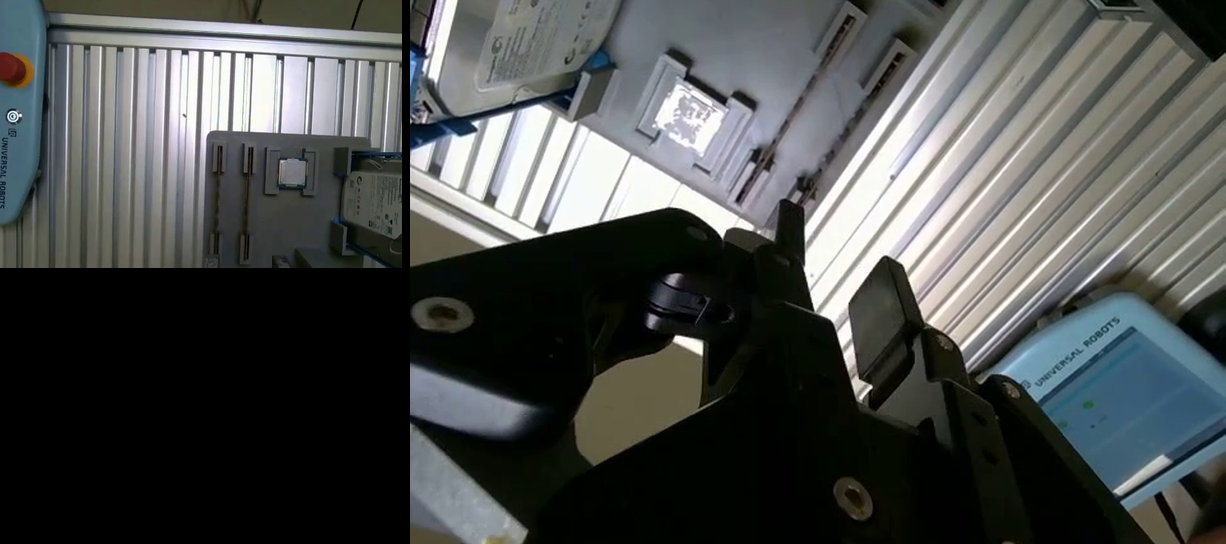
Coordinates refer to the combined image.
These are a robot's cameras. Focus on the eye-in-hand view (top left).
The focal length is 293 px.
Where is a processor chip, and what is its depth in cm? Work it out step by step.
Pixel: (291, 173)
Endpoints: (292, 158), (292, 187)
Size in pixels = 187 - 158 = 29 px
Real size ≈ 3.6 cm
Depth = focal length × real size / size in pixels = 293 × 3.6 / 29 = 36.4 cm
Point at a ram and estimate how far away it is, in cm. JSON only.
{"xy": [245, 207], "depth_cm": 36.3}
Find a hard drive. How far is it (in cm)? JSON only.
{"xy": [391, 215], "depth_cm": 26.6}
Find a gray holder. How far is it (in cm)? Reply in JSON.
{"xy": [283, 236], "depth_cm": 36.7}
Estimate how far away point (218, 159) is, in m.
0.354
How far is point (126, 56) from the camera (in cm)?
35.4
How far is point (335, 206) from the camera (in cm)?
36.7
